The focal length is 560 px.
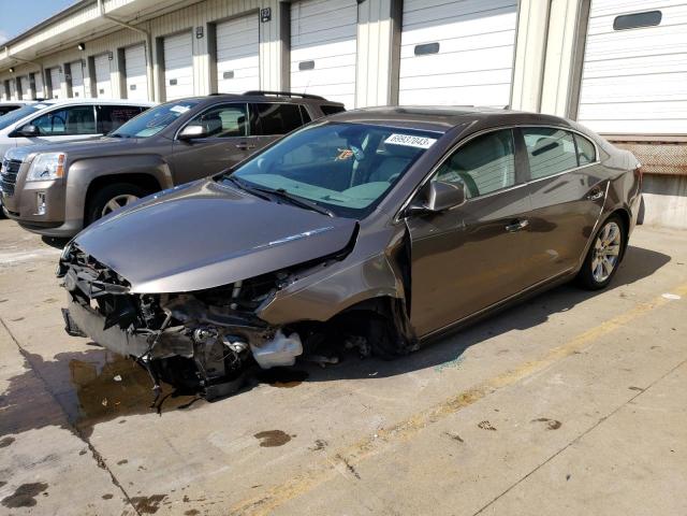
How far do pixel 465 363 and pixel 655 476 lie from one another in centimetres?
132

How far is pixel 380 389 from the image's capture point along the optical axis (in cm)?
333

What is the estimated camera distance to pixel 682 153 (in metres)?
7.49

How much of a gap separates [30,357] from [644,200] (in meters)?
8.27

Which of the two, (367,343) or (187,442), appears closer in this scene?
(187,442)

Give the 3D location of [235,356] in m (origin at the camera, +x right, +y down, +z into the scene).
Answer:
(-0.60, 0.54, 3.08)

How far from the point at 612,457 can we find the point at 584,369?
100cm

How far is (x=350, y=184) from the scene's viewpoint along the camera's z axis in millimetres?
3625

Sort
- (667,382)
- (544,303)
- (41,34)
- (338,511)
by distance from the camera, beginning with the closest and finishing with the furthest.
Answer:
(338,511) → (667,382) → (544,303) → (41,34)

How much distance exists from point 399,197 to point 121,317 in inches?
66.5

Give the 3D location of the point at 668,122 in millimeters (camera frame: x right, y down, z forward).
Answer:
(4612, -1929, 7922)

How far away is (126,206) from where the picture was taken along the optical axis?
154 inches

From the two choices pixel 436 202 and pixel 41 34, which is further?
pixel 41 34

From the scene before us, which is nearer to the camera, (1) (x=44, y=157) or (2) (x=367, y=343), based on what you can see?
(2) (x=367, y=343)

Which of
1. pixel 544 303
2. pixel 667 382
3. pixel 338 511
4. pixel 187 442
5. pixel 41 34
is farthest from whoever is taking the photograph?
pixel 41 34

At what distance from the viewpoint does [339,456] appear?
2697 mm

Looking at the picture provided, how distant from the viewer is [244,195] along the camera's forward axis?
3.72m

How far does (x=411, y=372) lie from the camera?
3545mm

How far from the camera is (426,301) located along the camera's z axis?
11.2ft

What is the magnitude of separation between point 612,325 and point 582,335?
15.5 inches

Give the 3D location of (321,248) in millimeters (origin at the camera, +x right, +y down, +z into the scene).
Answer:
(-119, -49, 3004)

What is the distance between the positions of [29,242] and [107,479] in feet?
17.9

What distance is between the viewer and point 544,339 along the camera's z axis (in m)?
4.13
